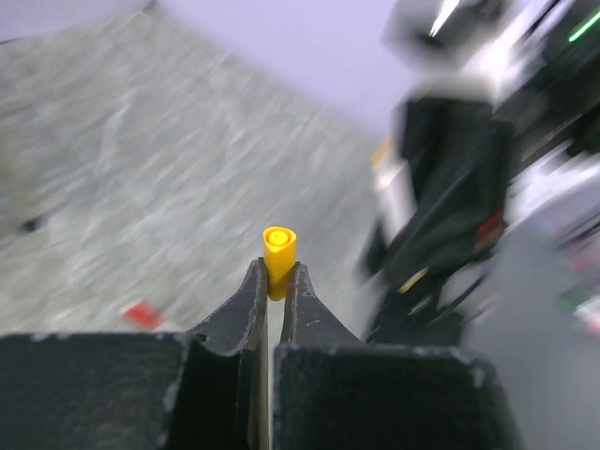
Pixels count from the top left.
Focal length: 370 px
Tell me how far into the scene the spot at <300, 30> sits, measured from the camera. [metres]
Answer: 0.715
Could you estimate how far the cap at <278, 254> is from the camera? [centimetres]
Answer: 12.8
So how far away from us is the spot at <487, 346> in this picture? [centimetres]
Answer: 49.8
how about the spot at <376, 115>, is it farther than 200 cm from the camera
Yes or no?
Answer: no
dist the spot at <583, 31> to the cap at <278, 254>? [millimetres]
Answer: 231
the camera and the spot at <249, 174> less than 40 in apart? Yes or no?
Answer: yes
